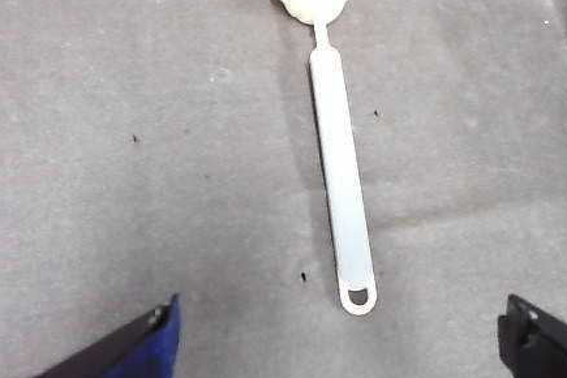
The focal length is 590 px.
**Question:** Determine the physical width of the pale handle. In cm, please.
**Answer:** 2 cm

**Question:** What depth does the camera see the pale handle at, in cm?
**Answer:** 31 cm

